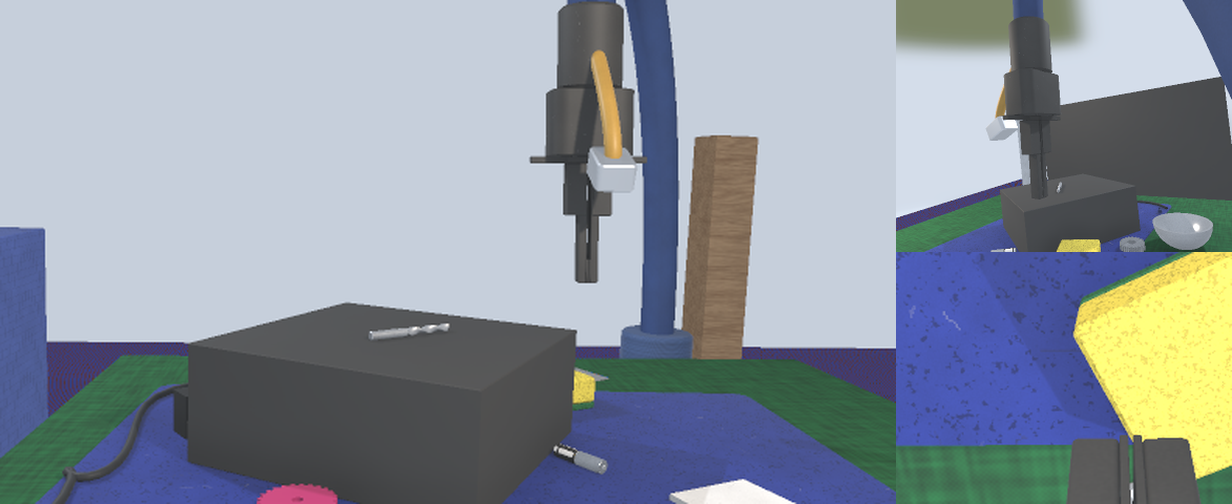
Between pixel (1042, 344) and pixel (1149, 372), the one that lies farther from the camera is pixel (1042, 344).
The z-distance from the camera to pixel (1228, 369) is 19.6 centimetres.
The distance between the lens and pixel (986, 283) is 22.3 centimetres.
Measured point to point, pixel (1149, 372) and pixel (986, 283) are 6.4 centimetres apart.
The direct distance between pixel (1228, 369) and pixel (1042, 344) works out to 6.7 centimetres.
